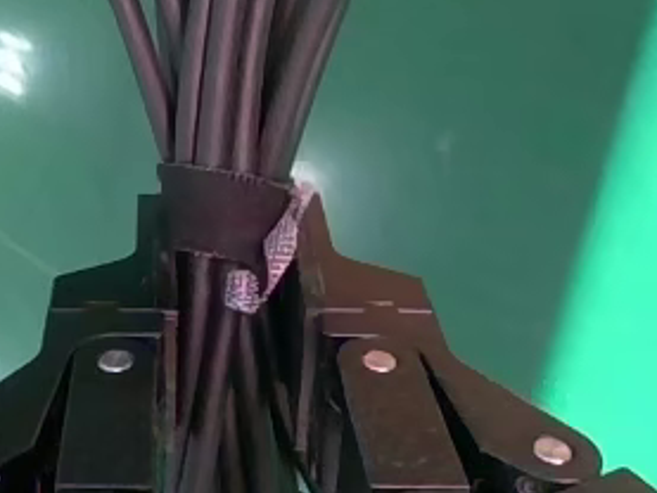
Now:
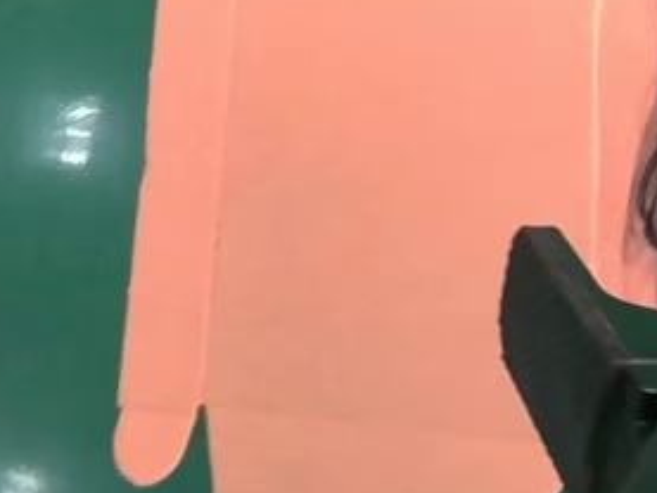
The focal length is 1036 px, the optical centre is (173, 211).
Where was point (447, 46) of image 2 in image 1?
out of view
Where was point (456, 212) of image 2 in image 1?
out of view
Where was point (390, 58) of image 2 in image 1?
out of view
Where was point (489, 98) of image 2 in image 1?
out of view
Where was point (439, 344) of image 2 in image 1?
out of view
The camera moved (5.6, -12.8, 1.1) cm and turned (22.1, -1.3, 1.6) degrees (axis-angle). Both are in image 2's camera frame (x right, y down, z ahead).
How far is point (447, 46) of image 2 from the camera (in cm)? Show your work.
In image 1: out of view, so can't triangulate
Depth by eye ≈ 45.9 cm
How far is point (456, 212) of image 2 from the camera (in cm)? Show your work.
In image 1: out of view, so can't triangulate
Depth by eye ≈ 44.3 cm
